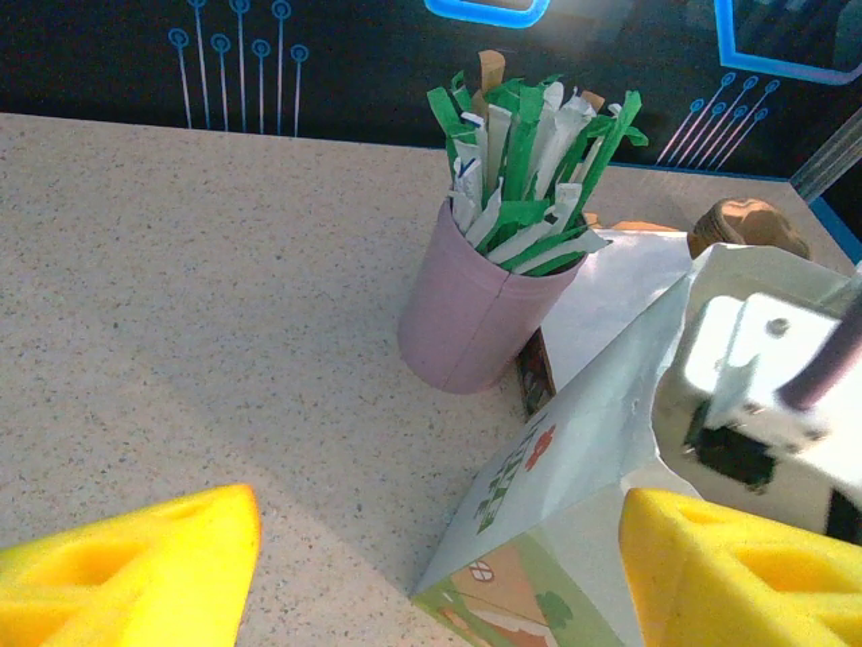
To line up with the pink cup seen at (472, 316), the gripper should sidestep right.
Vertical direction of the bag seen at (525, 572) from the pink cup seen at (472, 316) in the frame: down
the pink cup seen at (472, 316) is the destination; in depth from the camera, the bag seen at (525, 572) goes farther
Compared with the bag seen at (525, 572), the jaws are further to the left in the image.
